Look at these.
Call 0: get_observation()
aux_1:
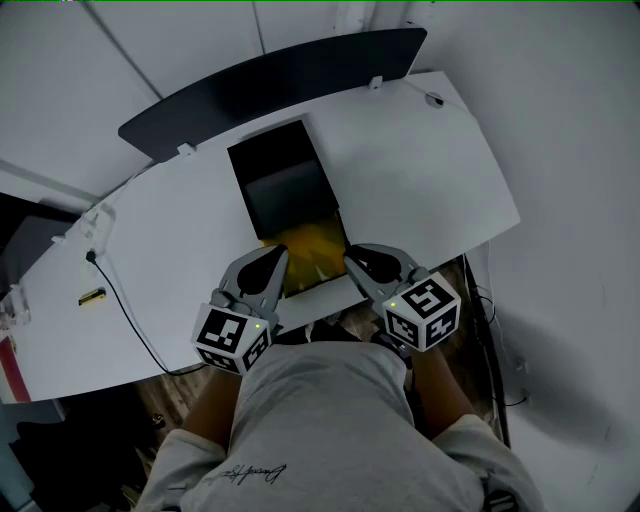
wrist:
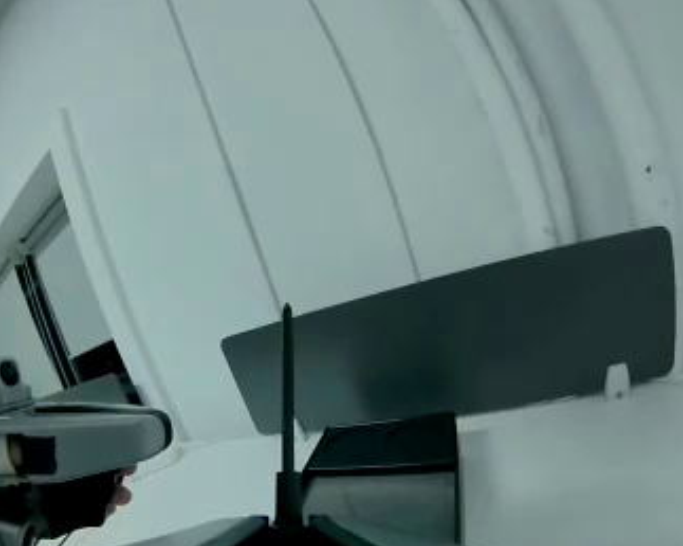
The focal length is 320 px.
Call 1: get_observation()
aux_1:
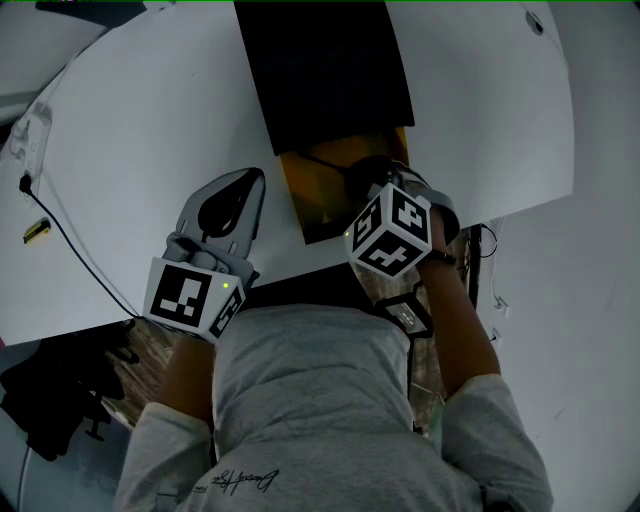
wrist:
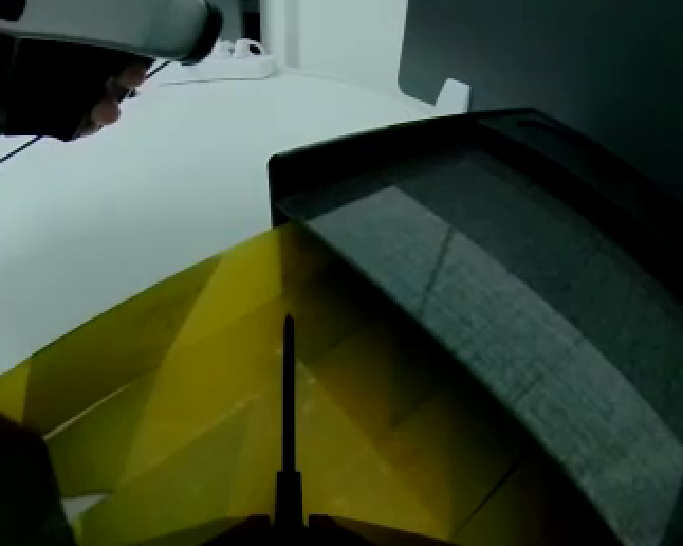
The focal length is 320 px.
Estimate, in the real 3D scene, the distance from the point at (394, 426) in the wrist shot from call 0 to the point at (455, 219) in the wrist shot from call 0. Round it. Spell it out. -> Fifteen inches
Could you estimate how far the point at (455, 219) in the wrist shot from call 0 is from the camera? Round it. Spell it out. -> Twenty-four inches
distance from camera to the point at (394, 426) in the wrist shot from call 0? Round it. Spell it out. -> Seventeen inches
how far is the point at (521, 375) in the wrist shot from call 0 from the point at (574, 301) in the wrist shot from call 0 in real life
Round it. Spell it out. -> Six inches
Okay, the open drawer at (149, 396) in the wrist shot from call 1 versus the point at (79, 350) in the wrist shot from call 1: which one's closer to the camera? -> The point at (79, 350) in the wrist shot from call 1
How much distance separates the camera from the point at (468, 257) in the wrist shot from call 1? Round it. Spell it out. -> Five inches
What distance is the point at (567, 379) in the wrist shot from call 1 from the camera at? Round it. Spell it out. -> Four inches
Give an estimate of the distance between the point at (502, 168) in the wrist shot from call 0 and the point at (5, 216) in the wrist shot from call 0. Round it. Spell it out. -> Sixty-five inches
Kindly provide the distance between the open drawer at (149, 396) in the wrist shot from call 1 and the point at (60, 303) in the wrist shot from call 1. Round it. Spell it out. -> Four inches
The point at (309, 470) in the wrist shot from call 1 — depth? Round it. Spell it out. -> Four inches
